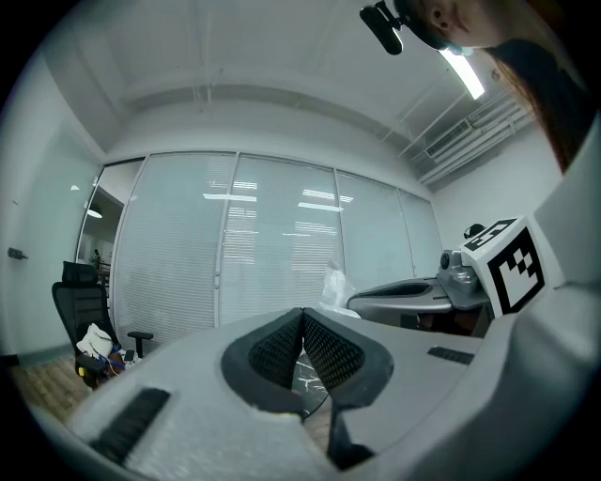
[request] From the camera, how far is the spot at [361, 250]? In metres, please. Just the number.
[reply] 1.38
[request] Tell me the distance from the camera to the spot at [223, 159]. In metres, please. Just the number.
[reply] 1.21
[request] Looking at this photo, would you say the spot at [245, 145] is nearer to the camera than the spot at [317, 153]? Write 1 for yes and 0 for no.
[reply] 1
[request] what is distance of the spot at [291, 144] to the camera
In metres, please. Just the number.
[reply] 1.48
